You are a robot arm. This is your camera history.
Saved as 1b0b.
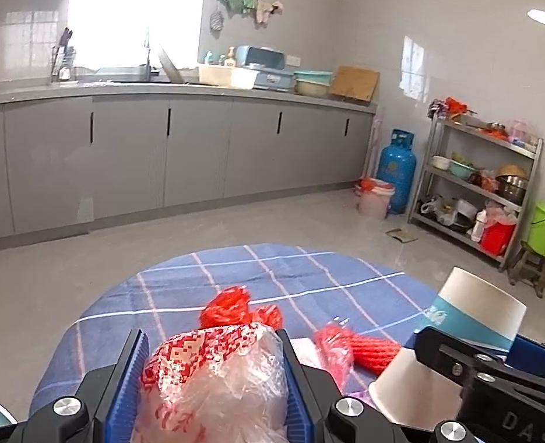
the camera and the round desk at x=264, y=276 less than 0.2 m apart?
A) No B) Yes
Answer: A) No
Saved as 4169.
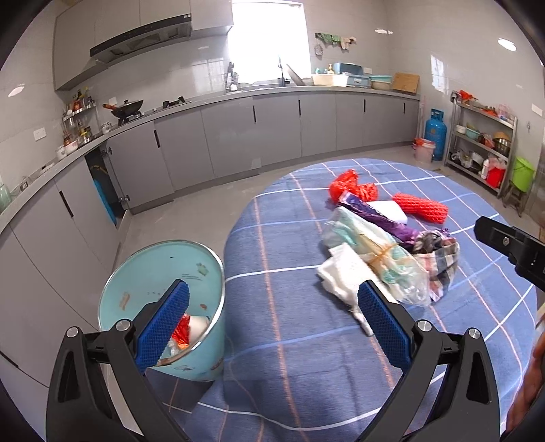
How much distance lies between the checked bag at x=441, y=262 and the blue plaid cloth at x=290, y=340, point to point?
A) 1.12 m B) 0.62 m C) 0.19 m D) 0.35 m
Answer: C) 0.19 m
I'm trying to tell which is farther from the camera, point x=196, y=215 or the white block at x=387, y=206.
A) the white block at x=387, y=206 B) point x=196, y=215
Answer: B) point x=196, y=215
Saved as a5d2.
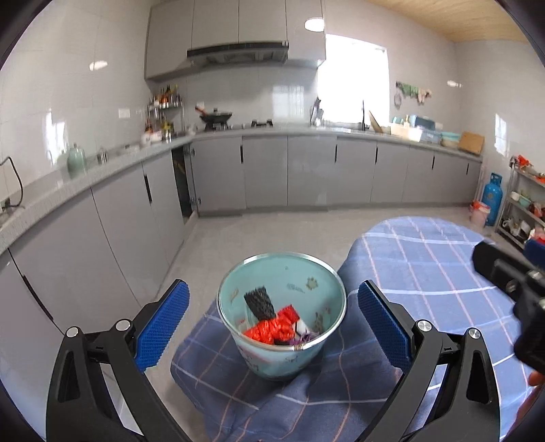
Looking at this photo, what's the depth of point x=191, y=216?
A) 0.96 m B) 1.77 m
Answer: B) 1.77 m
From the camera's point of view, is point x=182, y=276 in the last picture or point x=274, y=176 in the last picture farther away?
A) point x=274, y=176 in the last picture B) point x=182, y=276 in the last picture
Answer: A) point x=274, y=176 in the last picture
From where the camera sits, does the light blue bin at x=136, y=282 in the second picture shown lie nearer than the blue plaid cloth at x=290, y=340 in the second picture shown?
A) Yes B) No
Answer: B) No
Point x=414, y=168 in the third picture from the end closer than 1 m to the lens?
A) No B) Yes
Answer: A) No
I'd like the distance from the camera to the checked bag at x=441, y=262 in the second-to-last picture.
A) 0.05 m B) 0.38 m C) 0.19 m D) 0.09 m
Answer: C) 0.19 m
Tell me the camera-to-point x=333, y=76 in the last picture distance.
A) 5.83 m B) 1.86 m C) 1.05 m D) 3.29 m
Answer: B) 1.86 m
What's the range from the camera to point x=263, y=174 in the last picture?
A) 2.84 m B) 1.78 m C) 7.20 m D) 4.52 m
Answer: B) 1.78 m
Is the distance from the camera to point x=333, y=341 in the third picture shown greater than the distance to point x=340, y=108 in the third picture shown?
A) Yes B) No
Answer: B) No
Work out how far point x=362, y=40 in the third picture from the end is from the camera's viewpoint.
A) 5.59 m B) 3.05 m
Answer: B) 3.05 m
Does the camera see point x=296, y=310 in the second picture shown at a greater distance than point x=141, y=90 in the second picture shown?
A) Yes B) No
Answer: B) No
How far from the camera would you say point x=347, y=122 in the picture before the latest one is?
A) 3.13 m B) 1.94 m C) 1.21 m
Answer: B) 1.94 m
